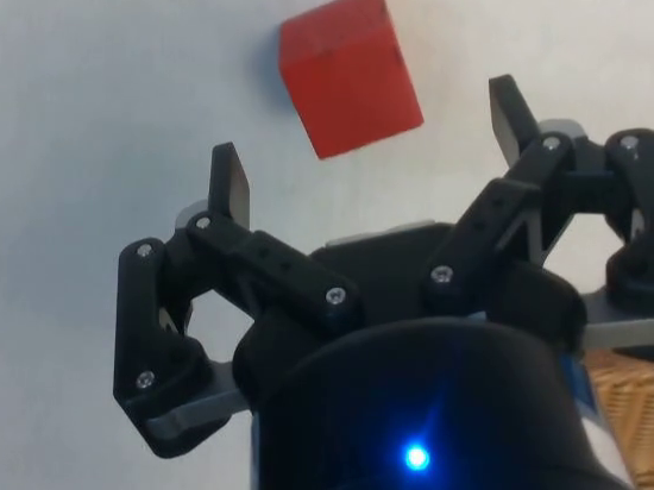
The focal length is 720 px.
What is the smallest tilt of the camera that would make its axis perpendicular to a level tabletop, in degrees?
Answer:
~38 degrees
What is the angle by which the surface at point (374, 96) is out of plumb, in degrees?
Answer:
~86 degrees
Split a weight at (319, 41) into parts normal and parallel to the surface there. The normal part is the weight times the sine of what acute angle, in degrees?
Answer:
~1 degree
